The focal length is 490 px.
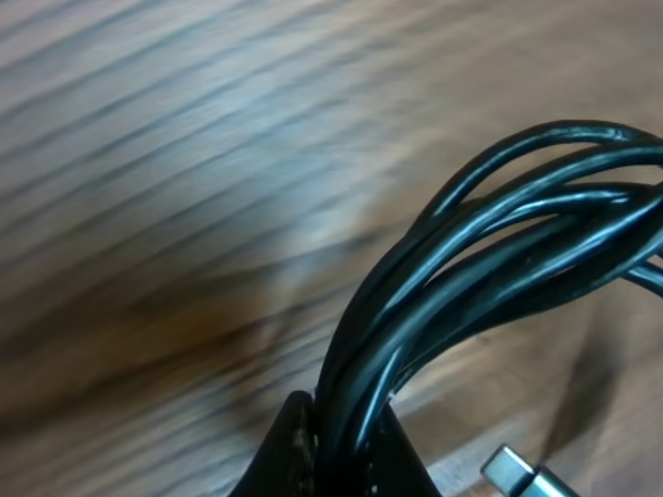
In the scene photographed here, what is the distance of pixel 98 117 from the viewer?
111 mm

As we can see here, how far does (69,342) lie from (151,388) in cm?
2.1

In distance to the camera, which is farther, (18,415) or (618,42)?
(618,42)

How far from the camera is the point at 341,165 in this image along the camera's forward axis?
0.412 feet

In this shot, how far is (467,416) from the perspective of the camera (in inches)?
5.41

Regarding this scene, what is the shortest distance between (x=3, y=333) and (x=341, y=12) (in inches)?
4.31

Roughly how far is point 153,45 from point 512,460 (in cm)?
13.3

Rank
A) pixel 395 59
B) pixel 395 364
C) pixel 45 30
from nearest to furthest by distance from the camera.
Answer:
pixel 395 364, pixel 45 30, pixel 395 59

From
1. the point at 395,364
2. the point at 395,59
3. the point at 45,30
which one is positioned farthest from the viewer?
the point at 395,59

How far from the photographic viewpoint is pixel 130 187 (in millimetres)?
113

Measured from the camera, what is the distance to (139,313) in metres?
0.115

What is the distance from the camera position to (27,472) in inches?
4.32

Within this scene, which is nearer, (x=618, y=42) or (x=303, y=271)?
(x=303, y=271)

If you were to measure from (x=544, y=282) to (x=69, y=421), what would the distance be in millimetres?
106

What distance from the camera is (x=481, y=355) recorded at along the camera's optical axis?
0.453ft

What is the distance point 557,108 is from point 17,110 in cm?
14.0

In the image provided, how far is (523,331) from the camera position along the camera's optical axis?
14.1cm

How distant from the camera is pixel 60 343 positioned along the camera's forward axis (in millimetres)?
111

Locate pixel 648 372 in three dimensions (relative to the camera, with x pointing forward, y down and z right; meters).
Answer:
(0.154, 0.041, 0.104)

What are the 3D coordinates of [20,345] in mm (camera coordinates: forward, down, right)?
(109, 21, -68)

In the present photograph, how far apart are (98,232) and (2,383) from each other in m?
0.038

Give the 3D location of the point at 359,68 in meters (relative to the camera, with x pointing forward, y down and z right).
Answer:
(0.126, -0.047, 0.008)

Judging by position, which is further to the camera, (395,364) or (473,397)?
(473,397)
